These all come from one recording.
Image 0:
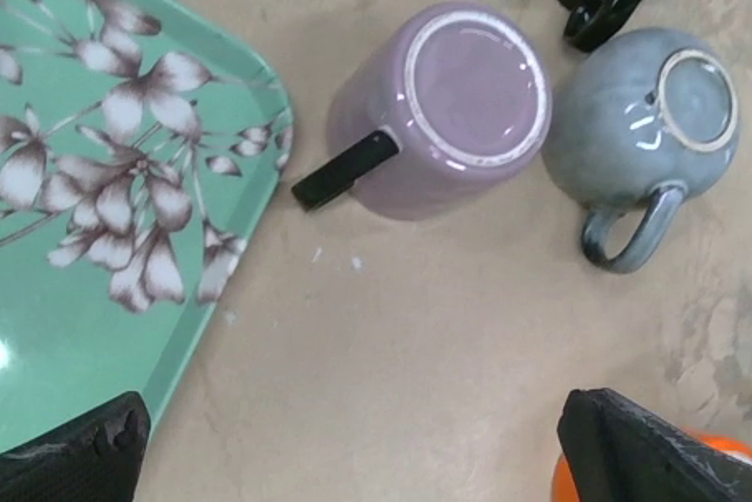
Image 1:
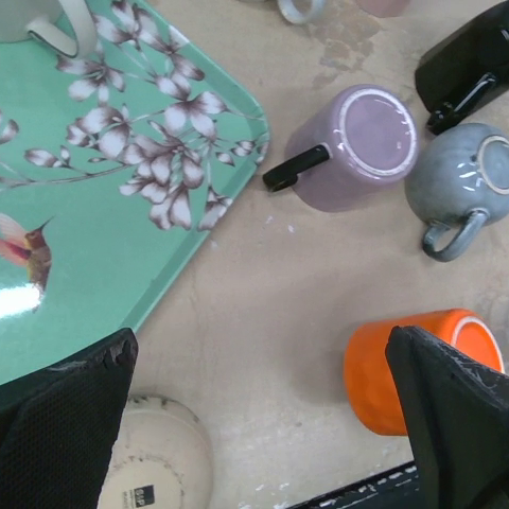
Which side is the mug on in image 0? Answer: right
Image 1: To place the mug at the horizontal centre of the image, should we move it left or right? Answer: left
